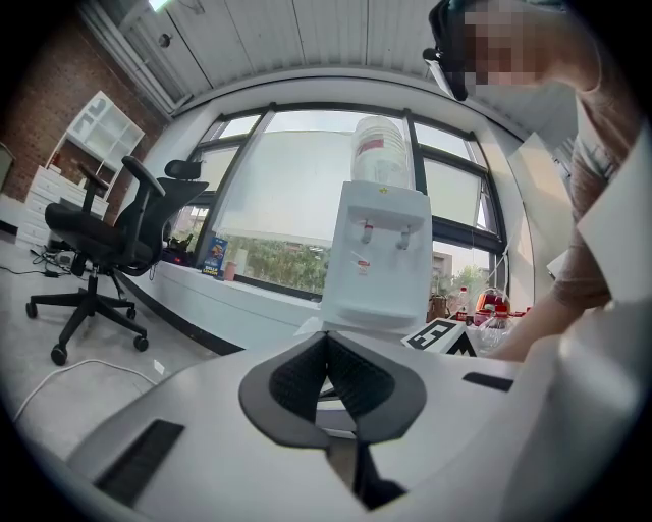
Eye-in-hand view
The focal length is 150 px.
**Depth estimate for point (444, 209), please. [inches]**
Approx. 43.2 inches.

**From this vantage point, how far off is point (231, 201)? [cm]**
Approx. 125.8 centimetres.

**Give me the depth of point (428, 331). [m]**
Approx. 0.157 metres.

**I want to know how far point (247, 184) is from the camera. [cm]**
Approx. 127.9 centimetres.

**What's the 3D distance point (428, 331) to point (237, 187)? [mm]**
Approx. 1670 millimetres.

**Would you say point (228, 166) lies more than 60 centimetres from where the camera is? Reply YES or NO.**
YES.

